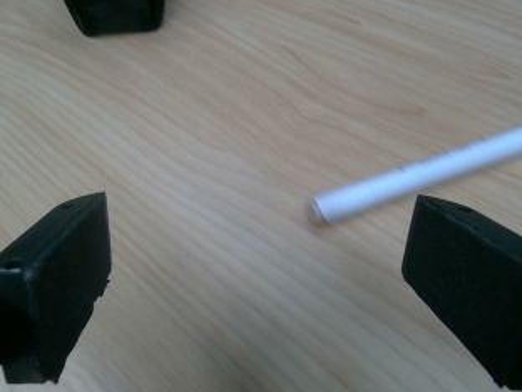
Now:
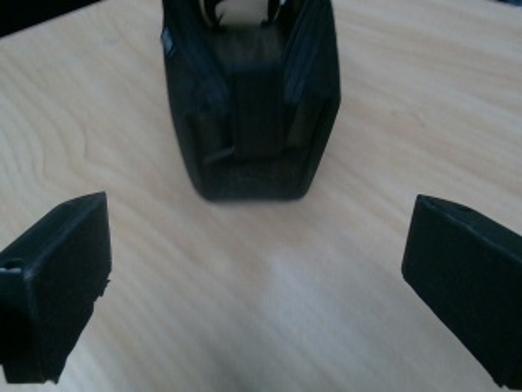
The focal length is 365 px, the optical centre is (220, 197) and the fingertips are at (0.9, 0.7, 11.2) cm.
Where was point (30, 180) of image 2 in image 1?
out of view
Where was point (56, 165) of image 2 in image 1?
out of view
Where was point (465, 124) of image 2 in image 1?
out of view
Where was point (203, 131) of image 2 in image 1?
out of view
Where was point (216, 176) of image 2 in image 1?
[93, 17]
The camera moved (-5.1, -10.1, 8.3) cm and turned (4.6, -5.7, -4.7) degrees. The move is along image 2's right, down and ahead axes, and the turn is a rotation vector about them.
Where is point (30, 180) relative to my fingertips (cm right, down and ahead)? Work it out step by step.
Match in image 1: out of view, so can't triangulate
Estimated depth ≈ 20.7 cm
Right of the camera = (x - centre x) * depth / focal length = (30 - 220) * 20.7 / 365 = -10.8 cm
Down from the camera = (y - centre y) * depth / focal length = (180 - 197) * 20.7 / 365 = -1.0 cm
Offset = (right, down, depth) - fingertips = (-10.8, -1.0, 20.7) - (0.9, 0.7, 11.2) = (-11.7, -1.7, 9.5) cm
Is that point where the fingertips would close? no
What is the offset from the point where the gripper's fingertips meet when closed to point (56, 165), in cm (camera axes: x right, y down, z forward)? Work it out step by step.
Match in image 1: out of view, so can't triangulate
Estimated depth ≈ 21.3 cm
Right of the camera = (x - centre x) * depth / focal length = (56 - 220) * 21.3 / 365 = -9.6 cm
Down from the camera = (y - centre y) * depth / focal length = (165 - 197) * 21.3 / 365 = -1.9 cm
Offset = (right, down, depth) - fingertips = (-9.6, -1.9, 21.3) - (0.9, 0.7, 11.2) = (-10.5, -2.6, 10.1) cm
Is that point where the fingertips would close? no
